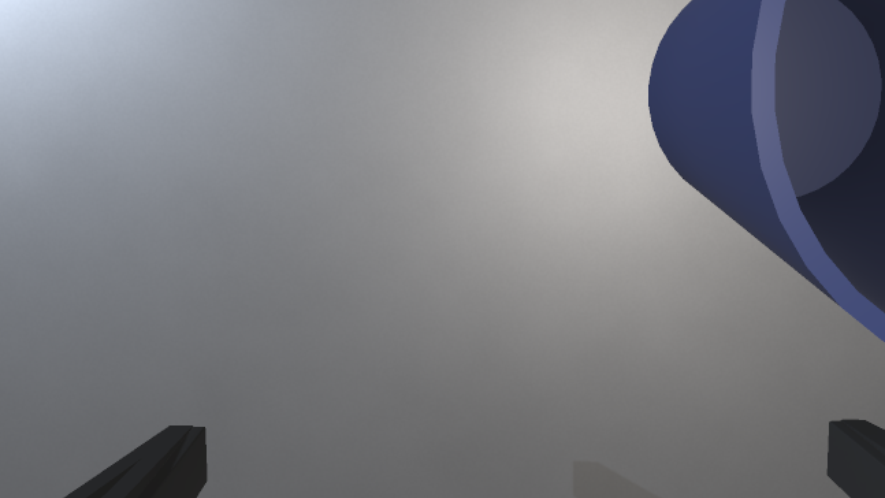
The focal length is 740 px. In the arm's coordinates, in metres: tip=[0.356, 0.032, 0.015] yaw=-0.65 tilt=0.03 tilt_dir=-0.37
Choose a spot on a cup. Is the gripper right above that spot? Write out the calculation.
Cup: at (877, 97)
Spot straight below the gripper: (480, 309)
Error right in the picture ≈ 0.095 m
Error up in the picture ≈ 0.051 m
Picture right, in the arm's axes = (cos(yaw), sin(yaw)) = (cos(-0.65), sin(-0.65)) = (0.796, -0.605)
Picture up, in the arm's axes = (-sin(yaw), cos(yaw)) = (0.605, 0.796)
Move = error right × picture right + error up × picture up = 0.095 × (0.796, -0.605) + 0.051 × (0.605, 0.796) = (0.106, -0.017) m
New position = tip + move = (0.356, 0.032) + (0.106, -0.017) = (0.462, 0.015) m
Distance to move = √(0.106² + (-0.017)²) = 0.107 m
Lined up (within 0.02 m)? 0.107 ≥ 0.02, so no
